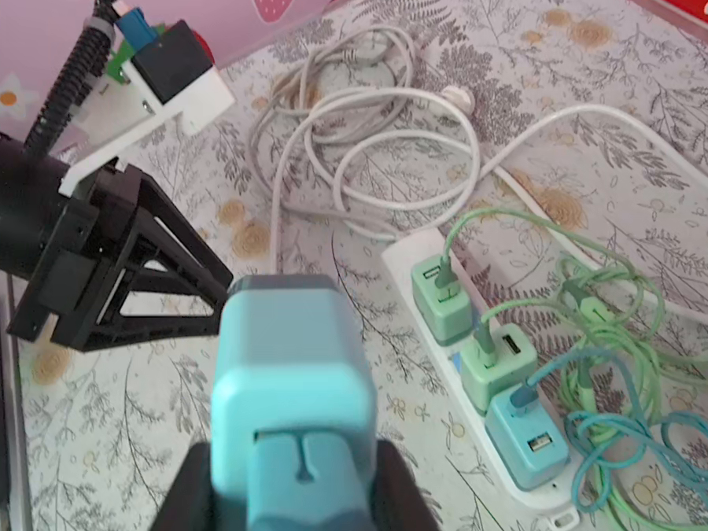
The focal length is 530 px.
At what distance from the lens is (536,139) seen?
0.505m

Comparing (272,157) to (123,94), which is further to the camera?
(272,157)

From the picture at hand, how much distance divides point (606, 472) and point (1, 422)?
0.450 metres

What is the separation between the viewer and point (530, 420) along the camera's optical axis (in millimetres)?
319

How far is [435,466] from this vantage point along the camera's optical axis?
0.388 m

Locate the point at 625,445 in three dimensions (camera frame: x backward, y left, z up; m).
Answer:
(-0.381, -0.169, -0.103)

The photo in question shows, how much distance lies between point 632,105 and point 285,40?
38.6 centimetres

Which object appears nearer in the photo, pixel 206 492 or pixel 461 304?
pixel 206 492

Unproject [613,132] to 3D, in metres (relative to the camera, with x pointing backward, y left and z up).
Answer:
(-0.495, -0.230, 0.115)

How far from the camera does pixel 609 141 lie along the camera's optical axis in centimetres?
49.2

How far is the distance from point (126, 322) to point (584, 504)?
0.963ft

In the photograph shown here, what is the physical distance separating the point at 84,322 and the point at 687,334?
39.2 centimetres

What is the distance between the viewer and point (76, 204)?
0.631ft

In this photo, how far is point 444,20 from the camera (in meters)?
0.605

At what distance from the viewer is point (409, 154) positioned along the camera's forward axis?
1.693 ft

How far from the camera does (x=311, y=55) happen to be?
57.3 cm

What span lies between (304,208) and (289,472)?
42.7 cm

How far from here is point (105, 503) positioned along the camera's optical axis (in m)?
0.402

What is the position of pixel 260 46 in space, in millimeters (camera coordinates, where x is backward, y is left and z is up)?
(-692, 131, 285)

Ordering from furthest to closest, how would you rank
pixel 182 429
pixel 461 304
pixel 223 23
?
pixel 223 23, pixel 182 429, pixel 461 304

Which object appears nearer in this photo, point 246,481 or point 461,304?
point 246,481

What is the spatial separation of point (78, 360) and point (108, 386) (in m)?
0.043

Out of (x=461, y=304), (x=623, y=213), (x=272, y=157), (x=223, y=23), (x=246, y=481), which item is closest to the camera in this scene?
(x=246, y=481)
